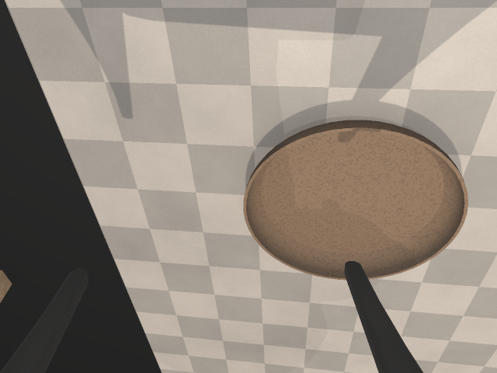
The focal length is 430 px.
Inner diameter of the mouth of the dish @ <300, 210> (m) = 0.092
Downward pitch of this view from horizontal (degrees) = 46
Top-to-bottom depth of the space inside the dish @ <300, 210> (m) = 0.012
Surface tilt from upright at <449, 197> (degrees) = 42
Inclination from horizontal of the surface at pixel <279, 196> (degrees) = 0
